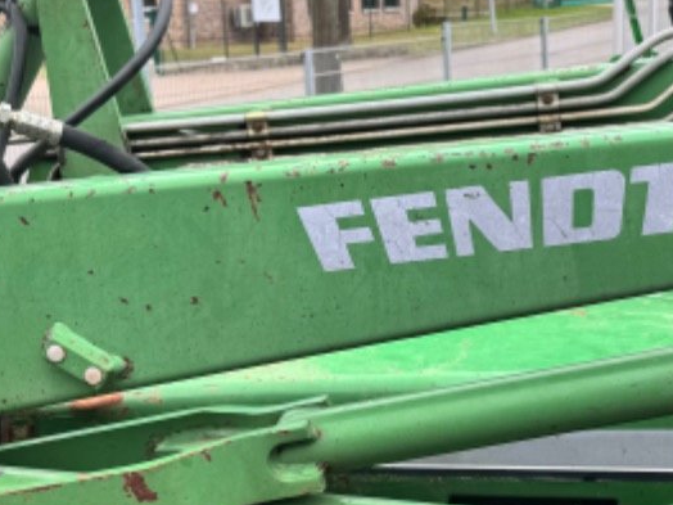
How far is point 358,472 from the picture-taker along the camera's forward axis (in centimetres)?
211

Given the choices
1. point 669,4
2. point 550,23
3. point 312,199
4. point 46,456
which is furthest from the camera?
point 550,23

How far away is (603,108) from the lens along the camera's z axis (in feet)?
10.1

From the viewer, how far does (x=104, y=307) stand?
71.2 inches

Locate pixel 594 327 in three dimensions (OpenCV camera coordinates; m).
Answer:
(0.46, 0.13, 2.35)

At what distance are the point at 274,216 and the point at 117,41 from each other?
1.82 meters

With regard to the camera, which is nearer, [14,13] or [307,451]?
[307,451]

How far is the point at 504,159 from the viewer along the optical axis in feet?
5.73

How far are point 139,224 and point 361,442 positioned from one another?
0.43 meters

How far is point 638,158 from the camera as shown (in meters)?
1.73

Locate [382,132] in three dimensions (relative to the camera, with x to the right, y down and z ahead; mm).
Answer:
(107, -272, 3059)

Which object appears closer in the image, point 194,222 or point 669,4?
point 194,222

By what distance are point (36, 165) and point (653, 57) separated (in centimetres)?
148

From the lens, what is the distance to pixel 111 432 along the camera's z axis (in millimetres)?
2095

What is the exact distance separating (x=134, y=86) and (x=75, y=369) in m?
1.80

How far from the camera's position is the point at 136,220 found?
179 centimetres

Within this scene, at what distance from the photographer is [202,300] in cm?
180

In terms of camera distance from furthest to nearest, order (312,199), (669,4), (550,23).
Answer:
(550,23) > (669,4) > (312,199)

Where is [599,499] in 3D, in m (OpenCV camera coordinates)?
(0.42, 0.39, 2.08)

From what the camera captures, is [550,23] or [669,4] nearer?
[669,4]

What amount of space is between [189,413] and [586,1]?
4044 centimetres

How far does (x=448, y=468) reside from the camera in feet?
6.95

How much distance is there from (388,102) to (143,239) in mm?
1413
